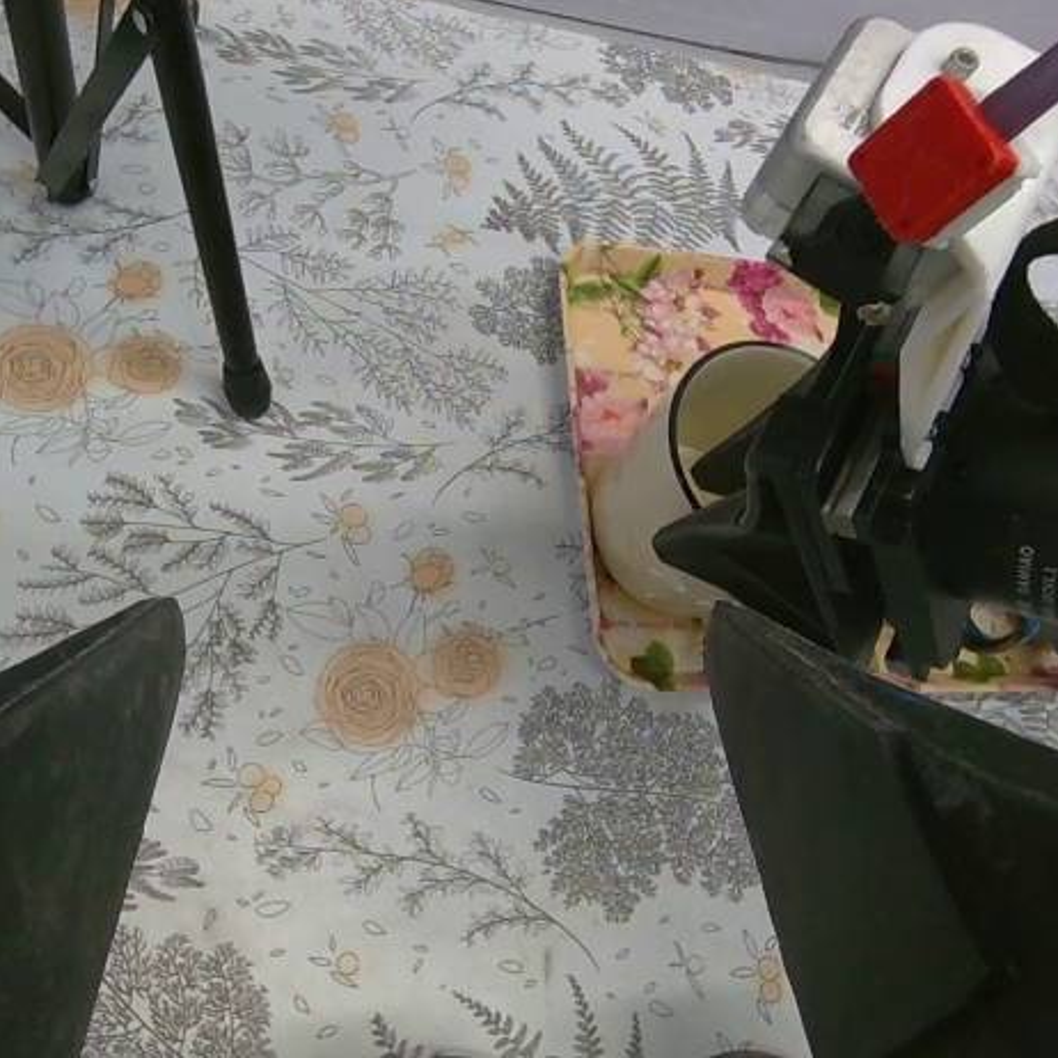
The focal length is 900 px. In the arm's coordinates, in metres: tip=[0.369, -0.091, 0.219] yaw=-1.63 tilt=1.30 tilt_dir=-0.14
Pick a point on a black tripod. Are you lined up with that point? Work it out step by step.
Black tripod: at (117, 40)
Where the gripper would land if it went straight down: (297, 777)
Gap right in the image: about -0.083 m
Gap up in the image: about 0.175 m
Image right, in the arm's axes = (cos(yaw), sin(yaw)) = (cos(-1.63), sin(-1.63)) = (-0.059, -0.998)
Image up, in the arm's axes = (-sin(yaw), cos(yaw)) = (0.998, -0.059)
Move = gap right * image right + gap up * image up = -0.083 * (-0.059, -0.998) + 0.175 * (0.998, -0.059) = (0.180, 0.073) m
Target = tip + move = (0.369, -0.091) + (0.180, 0.073) = (0.549, -0.018) m
Distance to move = sqrt(0.180^2 + 0.073^2) = 0.194 m
Lined up (within 0.02 m)? 0.194 >= 0.02, so no
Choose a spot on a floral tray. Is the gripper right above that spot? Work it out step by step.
Floral tray: at (642, 308)
Where the gripper would land if it went straight down: (297, 777)
Gap right in the image: about 0.146 m
Gap up in the image: about 0.225 m
Image right, in the arm's axes = (cos(yaw), sin(yaw)) = (cos(-1.63), sin(-1.63)) = (-0.059, -0.998)
Image up, in the arm's axes = (-sin(yaw), cos(yaw)) = (0.998, -0.059)
Move = gap right * image right + gap up * image up = 0.146 * (-0.059, -0.998) + 0.225 * (0.998, -0.059) = (0.216, -0.159) m
Target = tip + move = (0.369, -0.091) + (0.216, -0.159) = (0.585, -0.250) m
Distance to move = sqrt(0.216^2 + (-0.159)^2) = 0.268 m
Lined up (within 0.02 m)? 0.268 >= 0.02, so no
